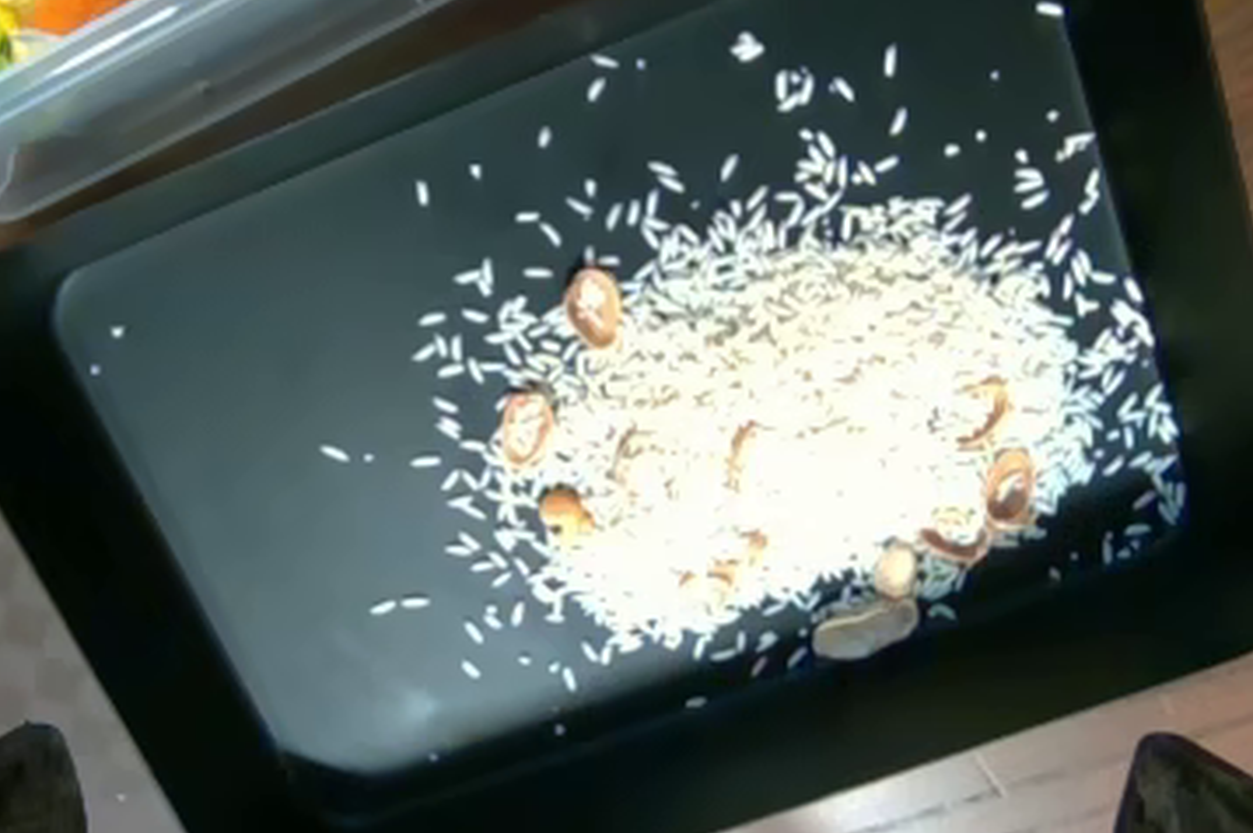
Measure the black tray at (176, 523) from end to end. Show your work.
Actual span: about 27.1 cm
Opposite edges: (95, 668), (1239, 192)
Span in pixels = sqrt((1239 - 95)^2 + (668 - 192)^2) = 1239 px
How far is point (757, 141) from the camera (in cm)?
26.3
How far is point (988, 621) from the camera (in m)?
0.294
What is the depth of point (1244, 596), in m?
0.268
